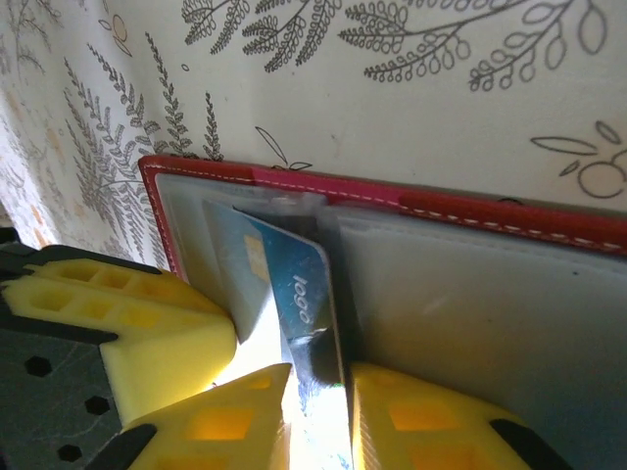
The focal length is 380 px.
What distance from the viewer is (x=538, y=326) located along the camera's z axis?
0.201ft

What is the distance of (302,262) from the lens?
0.277 ft

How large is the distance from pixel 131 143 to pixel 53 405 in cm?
9.0

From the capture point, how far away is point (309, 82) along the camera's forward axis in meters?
0.075

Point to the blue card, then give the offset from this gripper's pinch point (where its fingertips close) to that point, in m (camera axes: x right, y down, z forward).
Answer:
(294,283), offset (-0.006, -0.024, -0.004)

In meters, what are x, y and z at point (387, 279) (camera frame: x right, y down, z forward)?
(0.014, 0.009, 0.075)

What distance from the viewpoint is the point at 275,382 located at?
0.079 metres

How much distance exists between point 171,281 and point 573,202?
12.0cm

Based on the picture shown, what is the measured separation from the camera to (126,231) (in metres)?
0.187

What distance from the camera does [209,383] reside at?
120 mm

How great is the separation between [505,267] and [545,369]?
0.77 inches

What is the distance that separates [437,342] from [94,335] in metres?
0.083

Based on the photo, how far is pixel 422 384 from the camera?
77 mm

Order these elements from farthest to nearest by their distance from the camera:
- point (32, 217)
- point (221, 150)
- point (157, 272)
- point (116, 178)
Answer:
point (32, 217)
point (116, 178)
point (157, 272)
point (221, 150)

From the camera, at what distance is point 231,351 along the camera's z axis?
0.125 meters

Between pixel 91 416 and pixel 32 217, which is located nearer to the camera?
pixel 91 416

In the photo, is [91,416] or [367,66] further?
[91,416]

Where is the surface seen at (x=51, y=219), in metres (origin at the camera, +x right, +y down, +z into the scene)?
(-0.211, -0.012, 0.301)
